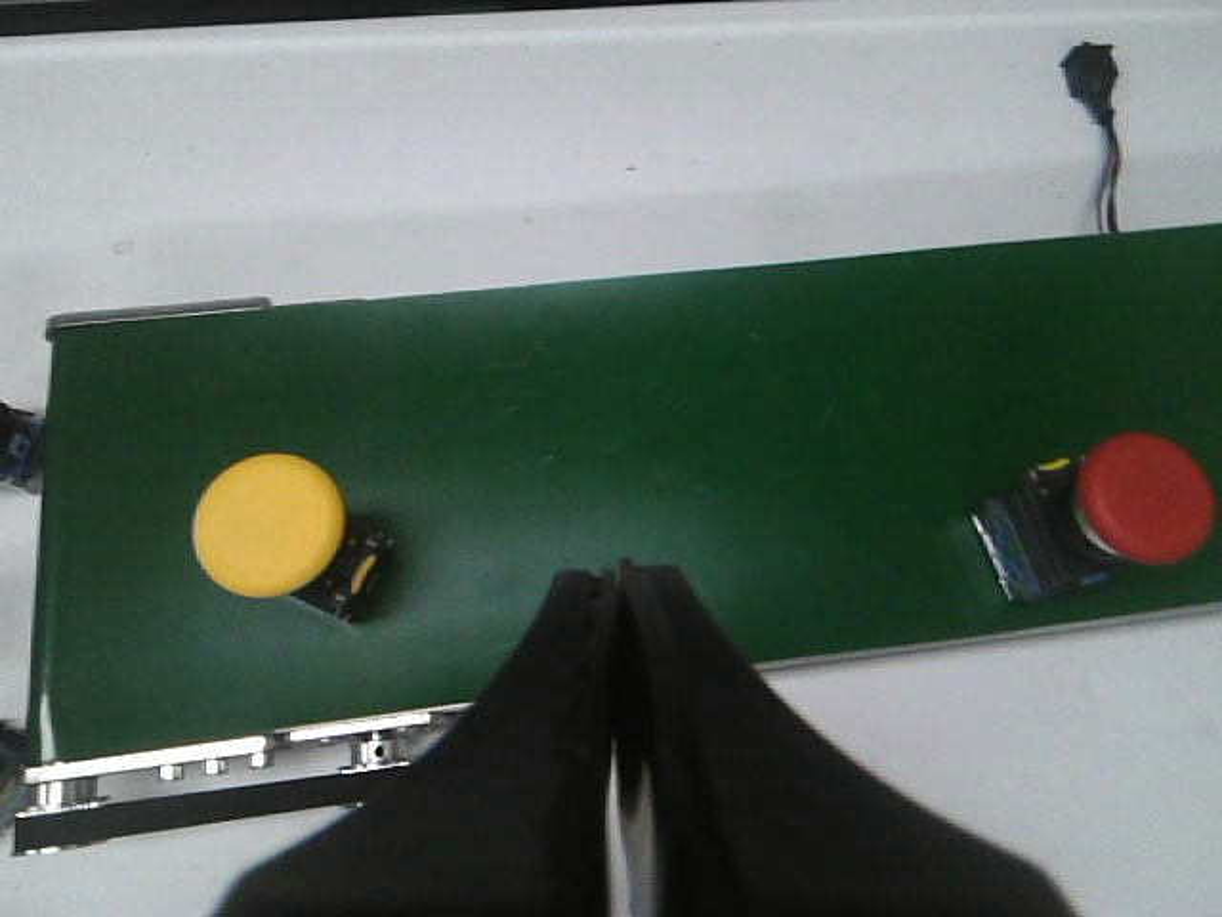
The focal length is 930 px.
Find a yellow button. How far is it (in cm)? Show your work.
Position in the image: (270, 516)
Edge pixels: (193, 525), (344, 525)
Size in pixels = 344 − 193 = 151 px
Physical size ≈ 4.1 cm
Depth = focal length × physical size / size in pixels = 930 × 4.1 / 151 = 25.3 cm
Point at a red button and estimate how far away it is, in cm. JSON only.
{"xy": [1148, 501], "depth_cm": 27.9}
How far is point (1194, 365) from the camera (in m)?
0.355
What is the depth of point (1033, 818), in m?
0.370
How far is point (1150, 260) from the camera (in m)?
0.367
